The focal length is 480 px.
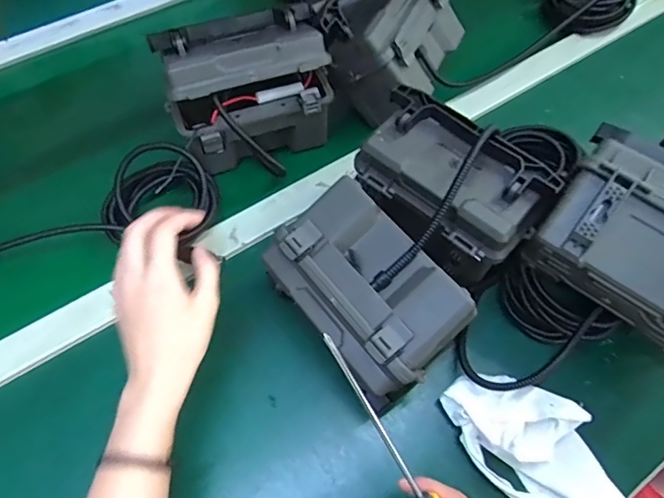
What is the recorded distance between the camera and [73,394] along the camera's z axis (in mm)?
439

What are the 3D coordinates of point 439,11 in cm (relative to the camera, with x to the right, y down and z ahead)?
(12.8, -28.2, 57.4)

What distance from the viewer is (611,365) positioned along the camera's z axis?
1.516 feet

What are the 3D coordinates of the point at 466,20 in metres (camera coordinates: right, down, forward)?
(0.245, -0.418, 0.879)

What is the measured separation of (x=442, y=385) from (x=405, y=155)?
0.222 m

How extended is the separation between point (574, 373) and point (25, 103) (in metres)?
1.045

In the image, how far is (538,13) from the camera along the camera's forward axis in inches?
27.92

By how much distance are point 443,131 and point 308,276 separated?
0.191 meters

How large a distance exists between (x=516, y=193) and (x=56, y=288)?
0.612m

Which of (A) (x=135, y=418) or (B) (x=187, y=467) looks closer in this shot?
(A) (x=135, y=418)

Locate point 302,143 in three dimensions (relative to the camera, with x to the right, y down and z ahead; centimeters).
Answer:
(-3.6, -12.9, 59.1)

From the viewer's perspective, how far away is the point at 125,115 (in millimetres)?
1030

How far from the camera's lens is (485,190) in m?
0.430

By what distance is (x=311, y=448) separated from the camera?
43.0cm

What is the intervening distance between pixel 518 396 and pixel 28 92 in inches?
39.83

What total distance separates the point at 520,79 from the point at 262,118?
0.505 m

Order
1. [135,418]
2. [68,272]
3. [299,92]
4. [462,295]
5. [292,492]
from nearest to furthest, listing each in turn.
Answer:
[135,418] → [462,295] → [292,492] → [299,92] → [68,272]

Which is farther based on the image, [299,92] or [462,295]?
[299,92]

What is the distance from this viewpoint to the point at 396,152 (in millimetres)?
452

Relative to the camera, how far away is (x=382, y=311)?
1.274 ft

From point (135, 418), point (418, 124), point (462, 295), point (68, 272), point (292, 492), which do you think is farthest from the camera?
point (68, 272)

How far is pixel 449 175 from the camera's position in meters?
0.436

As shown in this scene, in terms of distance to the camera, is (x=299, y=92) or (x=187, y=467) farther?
(x=299, y=92)
